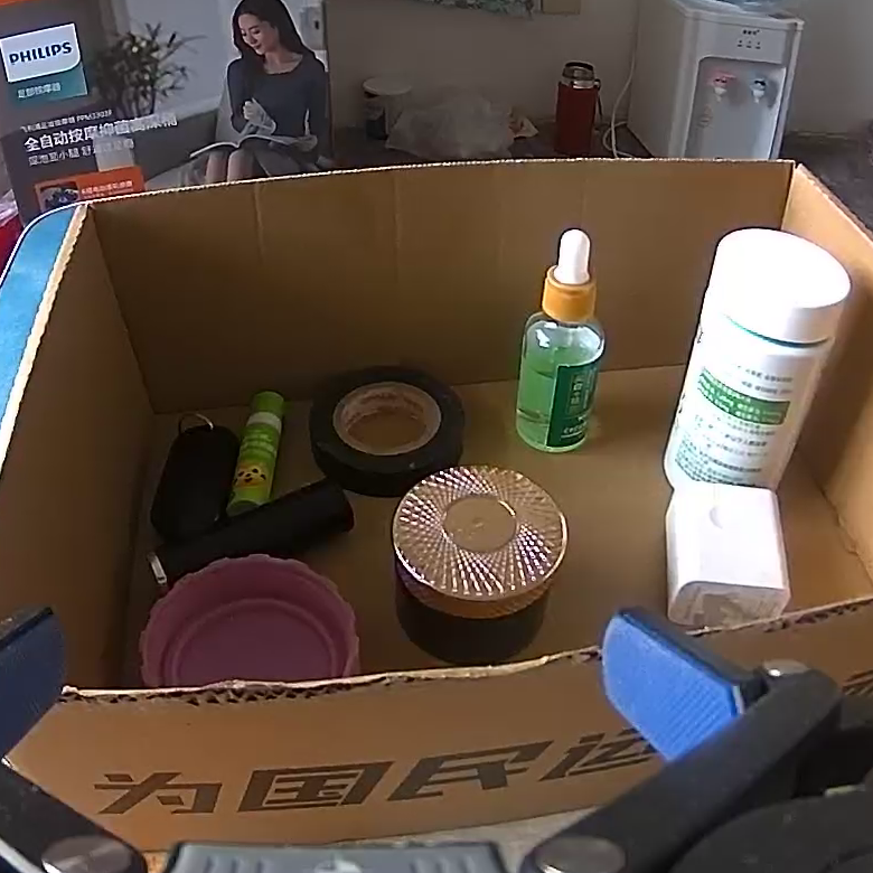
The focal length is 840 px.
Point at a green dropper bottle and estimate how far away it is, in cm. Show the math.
Position in the image: (561, 351)
Edges: (524, 332), (604, 348)
Apparent span = sqrt((604 - 524)**2 + (348 - 332)**2) = 82 px
True span ~ 3.2 cm
Distance from the camera = focal length * true span / apparent span = 840 * 3.2 / 82 = 32.8 cm
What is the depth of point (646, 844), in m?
0.06
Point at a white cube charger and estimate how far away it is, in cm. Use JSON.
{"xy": [726, 553], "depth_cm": 24.5}
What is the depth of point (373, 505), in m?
0.33
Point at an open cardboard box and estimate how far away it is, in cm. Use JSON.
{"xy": [419, 732], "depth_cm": 17.5}
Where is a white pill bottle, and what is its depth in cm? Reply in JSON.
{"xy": [754, 363], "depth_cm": 24.6}
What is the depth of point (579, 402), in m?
0.33
